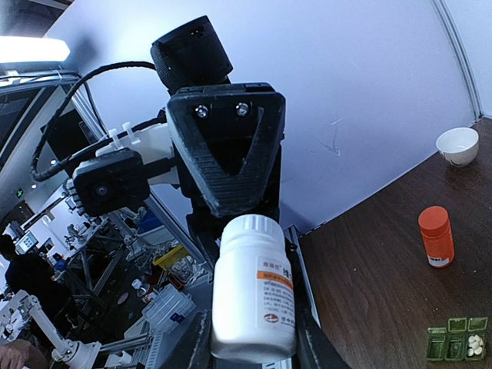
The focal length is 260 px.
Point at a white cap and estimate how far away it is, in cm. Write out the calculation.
Pixel: (254, 226)
Edge pixels: (222, 233), (282, 232)
Size in pixels = √((282 - 222)² + (233 - 232)²) = 60 px
Real size ≈ 2.6 cm
Distance = focal length × real size / size in pixels = 260 × 2.6 / 60 = 11.3 cm
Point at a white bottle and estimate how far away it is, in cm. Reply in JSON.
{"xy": [254, 318], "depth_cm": 7.5}
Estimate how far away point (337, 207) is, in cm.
73.5
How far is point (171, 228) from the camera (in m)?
0.74
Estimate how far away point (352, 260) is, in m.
0.52
